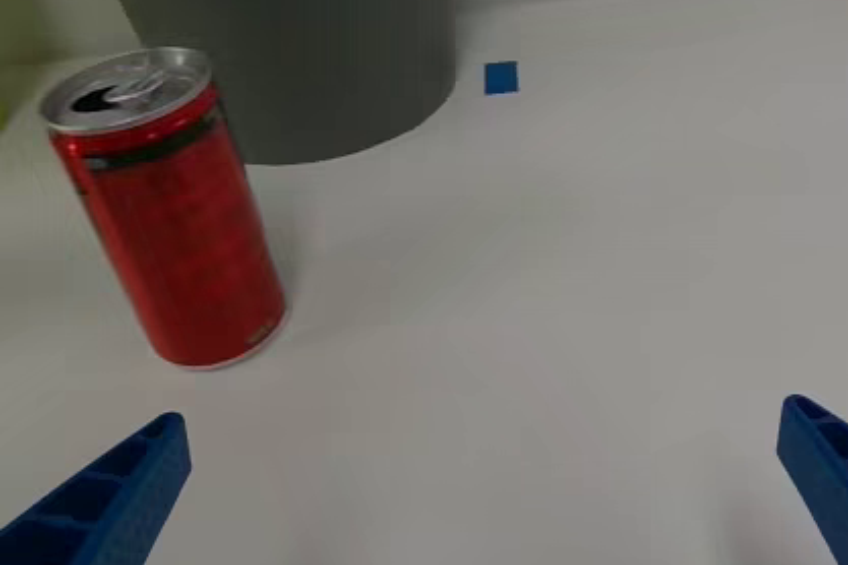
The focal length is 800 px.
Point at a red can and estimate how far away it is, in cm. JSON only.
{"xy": [157, 161], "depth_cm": 24.0}
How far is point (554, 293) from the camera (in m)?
0.303
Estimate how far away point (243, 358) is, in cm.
29.1
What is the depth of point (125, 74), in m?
0.259
